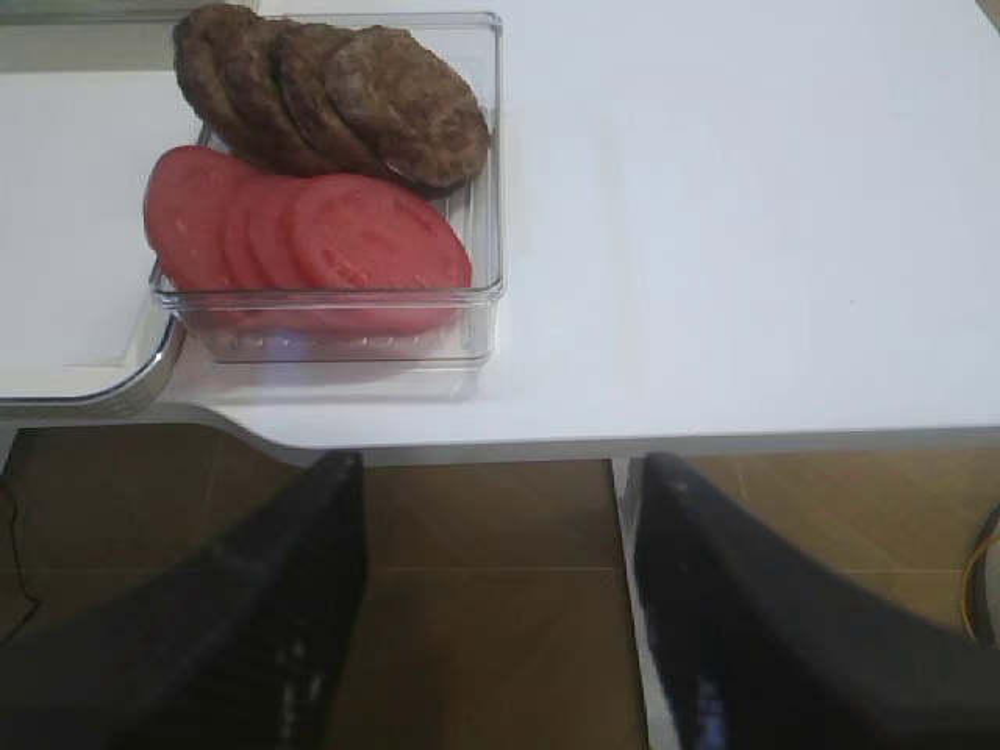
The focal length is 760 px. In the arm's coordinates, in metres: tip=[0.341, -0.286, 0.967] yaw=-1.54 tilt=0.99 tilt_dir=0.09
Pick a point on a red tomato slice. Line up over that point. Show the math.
Red tomato slice: at (196, 180)
Spot straight below the gripper: (540, 701)
Gap right in the picture ≈ -0.132 m
Gap up in the picture ≈ 0.186 m
Picture right, in the arm's axes = (cos(yaw), sin(yaw)) = (cos(-1.54), sin(-1.54)) = (0.031, -1.000)
Picture up, in the arm's axes = (-sin(yaw), cos(yaw)) = (1.000, 0.031)
Move = gap right × picture right + gap up × picture up = -0.132 × (0.031, -1.000) + 0.186 × (1.000, 0.031) = (0.182, 0.138) m
Target = tip + move = (0.341, -0.286) + (0.182, 0.138) = (0.523, -0.148) m
Length of the move = √(0.182² + 0.138²) = 0.228 m
Lined up to begin with (within 0.02 m)? 0.228 ≥ 0.02, so no
